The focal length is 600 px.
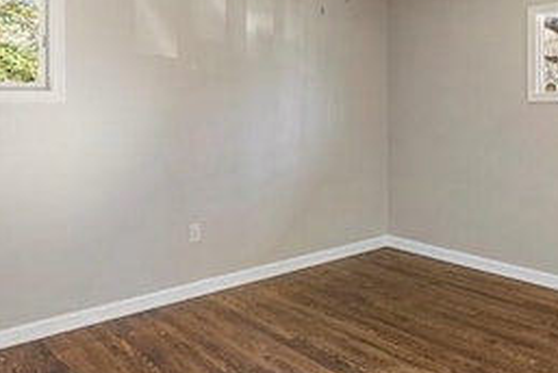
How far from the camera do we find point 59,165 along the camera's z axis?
3841mm

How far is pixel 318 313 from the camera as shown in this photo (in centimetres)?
407

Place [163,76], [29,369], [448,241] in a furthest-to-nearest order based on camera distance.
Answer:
[448,241] > [163,76] > [29,369]

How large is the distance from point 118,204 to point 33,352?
939 mm

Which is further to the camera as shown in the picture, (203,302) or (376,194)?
(376,194)

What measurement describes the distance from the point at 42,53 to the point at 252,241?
2.02 m

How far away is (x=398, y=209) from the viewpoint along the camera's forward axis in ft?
18.2

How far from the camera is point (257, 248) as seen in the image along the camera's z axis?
482 centimetres

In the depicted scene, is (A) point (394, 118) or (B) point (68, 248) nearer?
(B) point (68, 248)

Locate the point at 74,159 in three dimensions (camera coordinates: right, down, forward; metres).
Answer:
(-1.22, -0.20, 3.89)

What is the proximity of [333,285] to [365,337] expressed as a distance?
38.5 inches

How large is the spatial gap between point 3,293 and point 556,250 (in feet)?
11.8

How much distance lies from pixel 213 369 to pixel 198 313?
848 mm

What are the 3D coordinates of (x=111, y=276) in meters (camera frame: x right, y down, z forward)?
(-1.03, 0.54, 4.14)

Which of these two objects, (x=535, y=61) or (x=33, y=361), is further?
(x=535, y=61)

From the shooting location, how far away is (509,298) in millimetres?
4136

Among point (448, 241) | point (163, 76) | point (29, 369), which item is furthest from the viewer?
point (448, 241)

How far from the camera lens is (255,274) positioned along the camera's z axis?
4.80m

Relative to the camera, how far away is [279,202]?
4.91 meters

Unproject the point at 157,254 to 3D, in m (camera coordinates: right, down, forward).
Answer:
(-0.79, 0.43, 4.31)

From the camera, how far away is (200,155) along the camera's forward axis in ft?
14.5

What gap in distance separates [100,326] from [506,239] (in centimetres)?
294

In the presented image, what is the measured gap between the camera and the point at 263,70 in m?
4.68
